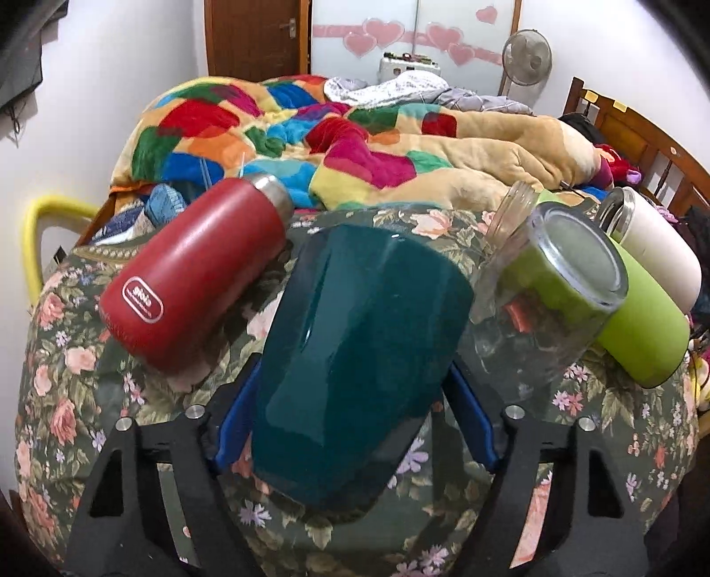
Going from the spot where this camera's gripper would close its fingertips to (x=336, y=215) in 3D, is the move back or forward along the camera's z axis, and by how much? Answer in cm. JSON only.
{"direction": "forward", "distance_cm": 7.9}

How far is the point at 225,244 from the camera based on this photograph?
12.2cm

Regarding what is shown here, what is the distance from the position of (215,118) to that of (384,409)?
1.875 feet

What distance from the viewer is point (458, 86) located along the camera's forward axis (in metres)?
1.510

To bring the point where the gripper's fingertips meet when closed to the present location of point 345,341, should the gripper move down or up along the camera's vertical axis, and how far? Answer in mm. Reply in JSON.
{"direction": "up", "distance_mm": 21}

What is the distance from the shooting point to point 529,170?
1.445ft

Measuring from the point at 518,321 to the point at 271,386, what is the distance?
3.47 inches

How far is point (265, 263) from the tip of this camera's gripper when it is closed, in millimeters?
73

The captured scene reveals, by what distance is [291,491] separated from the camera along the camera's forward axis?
65mm

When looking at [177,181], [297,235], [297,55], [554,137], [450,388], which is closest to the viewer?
[450,388]

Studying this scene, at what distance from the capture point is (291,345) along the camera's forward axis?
74mm

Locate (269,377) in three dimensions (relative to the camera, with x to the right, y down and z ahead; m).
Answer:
(-0.026, 0.027, 0.076)

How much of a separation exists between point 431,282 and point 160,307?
4.20 inches

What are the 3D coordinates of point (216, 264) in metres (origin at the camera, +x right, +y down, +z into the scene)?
(-0.067, -0.010, 0.119)

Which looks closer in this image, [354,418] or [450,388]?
[354,418]

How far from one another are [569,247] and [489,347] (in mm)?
54

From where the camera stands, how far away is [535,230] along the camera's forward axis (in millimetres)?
80

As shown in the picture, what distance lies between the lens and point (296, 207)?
1.212 ft

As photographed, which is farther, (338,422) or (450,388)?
(450,388)

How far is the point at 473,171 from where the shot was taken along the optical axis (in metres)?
0.456

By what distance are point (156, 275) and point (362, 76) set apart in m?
1.996

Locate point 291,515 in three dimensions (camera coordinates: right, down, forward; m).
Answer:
(-0.029, 0.102, 0.086)

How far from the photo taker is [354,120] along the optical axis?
55.0 cm

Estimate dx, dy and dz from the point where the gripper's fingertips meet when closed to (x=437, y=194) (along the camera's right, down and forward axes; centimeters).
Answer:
(11.5, -16.4, 22.9)

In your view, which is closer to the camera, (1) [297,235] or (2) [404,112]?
(1) [297,235]

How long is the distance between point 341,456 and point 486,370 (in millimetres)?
81

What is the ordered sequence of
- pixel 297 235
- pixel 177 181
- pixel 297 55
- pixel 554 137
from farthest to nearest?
pixel 297 55 → pixel 554 137 → pixel 177 181 → pixel 297 235
